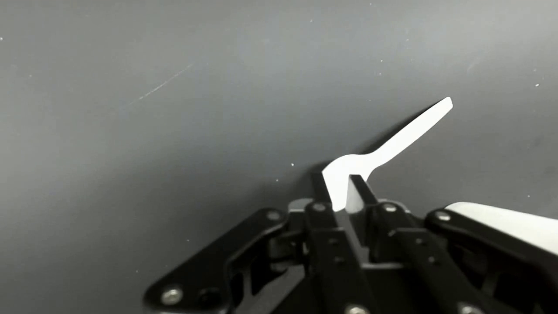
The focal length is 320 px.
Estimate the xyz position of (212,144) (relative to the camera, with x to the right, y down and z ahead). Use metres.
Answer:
(-0.044, -0.010, 0.209)

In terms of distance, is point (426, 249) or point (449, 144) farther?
point (449, 144)

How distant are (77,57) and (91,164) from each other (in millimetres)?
62

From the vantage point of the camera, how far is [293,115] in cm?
22.1

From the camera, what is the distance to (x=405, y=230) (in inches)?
4.12

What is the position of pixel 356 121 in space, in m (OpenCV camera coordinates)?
(0.055, -0.027, 0.233)

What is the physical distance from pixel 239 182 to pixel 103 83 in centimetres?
10.2

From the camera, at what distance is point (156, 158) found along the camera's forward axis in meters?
0.201

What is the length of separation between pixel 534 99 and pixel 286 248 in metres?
0.276

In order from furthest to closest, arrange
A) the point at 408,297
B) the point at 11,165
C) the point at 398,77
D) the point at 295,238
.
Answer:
the point at 398,77 > the point at 11,165 > the point at 295,238 > the point at 408,297

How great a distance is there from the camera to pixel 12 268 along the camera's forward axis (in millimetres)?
188

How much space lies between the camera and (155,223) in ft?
0.673

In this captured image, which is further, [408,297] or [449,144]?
[449,144]

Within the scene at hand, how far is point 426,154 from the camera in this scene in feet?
0.822

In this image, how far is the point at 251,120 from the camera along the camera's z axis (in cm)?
21.4

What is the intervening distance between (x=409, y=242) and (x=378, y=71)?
16.5 centimetres

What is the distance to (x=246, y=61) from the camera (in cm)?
20.9

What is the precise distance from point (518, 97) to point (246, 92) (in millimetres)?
229

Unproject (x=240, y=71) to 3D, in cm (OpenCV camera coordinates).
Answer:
(-2.6, -5.7, 20.9)

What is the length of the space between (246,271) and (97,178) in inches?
5.36

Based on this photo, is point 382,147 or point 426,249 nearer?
point 426,249

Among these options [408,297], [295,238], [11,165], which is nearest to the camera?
[408,297]

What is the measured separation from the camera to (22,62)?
17.8cm
